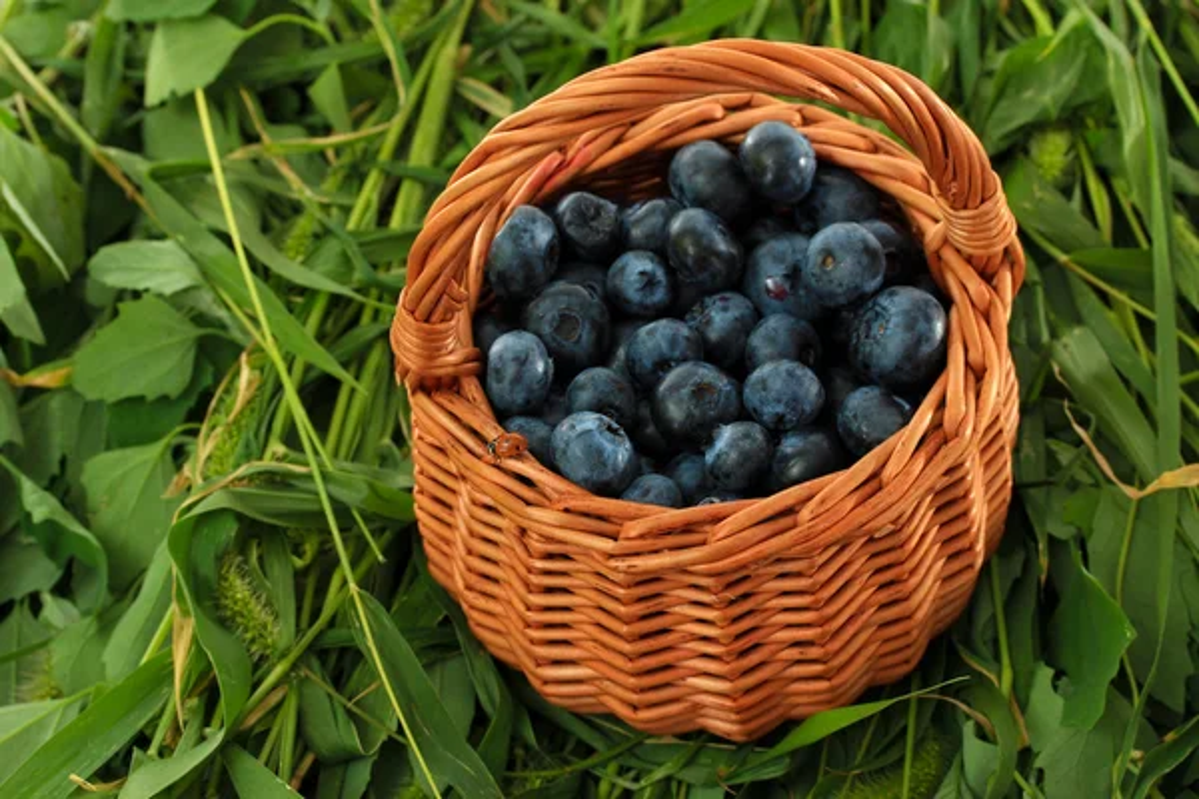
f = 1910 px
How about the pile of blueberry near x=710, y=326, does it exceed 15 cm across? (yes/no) no
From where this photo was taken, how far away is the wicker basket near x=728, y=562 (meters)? 0.320 m
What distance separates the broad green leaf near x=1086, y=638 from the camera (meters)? 0.357 m
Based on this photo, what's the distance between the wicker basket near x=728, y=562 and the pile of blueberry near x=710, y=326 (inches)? 2.5 in
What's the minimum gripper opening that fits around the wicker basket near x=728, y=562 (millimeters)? 111 mm
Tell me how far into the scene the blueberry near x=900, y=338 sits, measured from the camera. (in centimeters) 34.4 cm
